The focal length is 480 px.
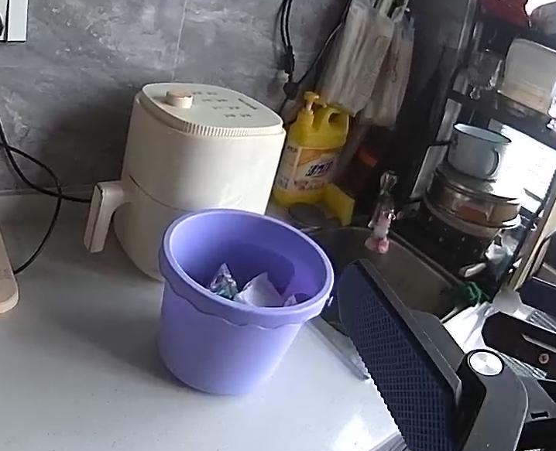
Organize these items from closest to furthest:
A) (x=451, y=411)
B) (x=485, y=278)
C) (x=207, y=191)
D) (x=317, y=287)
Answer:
(x=451, y=411)
(x=317, y=287)
(x=207, y=191)
(x=485, y=278)

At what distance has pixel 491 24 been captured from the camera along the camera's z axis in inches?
34.93

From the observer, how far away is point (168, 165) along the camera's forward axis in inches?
23.86

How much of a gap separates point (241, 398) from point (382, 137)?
73.2 cm

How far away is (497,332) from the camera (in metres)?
0.219

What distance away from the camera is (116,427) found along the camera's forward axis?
1.523ft

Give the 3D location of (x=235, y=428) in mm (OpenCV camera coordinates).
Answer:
(-36, 236, 515)

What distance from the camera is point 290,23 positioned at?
2.788 feet

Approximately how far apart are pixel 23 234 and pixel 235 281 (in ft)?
1.177

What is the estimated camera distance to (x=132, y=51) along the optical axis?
0.686m

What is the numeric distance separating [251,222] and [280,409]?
0.795 feet

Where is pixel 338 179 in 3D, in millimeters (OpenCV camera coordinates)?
(142, -103, 1115)

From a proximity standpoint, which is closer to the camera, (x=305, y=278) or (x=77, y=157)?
(x=305, y=278)

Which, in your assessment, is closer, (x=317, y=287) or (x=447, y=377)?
(x=447, y=377)

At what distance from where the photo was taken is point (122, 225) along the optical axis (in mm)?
699

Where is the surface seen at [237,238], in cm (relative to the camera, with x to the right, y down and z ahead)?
(-5.2, 1.7, 61.8)

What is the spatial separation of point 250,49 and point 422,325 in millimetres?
806

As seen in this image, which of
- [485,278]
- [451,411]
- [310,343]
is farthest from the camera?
[485,278]

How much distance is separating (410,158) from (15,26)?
865mm

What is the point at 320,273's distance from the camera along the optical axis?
563 millimetres

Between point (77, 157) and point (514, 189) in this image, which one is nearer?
point (77, 157)

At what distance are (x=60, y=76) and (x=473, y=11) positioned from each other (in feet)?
2.826

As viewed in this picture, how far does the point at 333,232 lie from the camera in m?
0.995
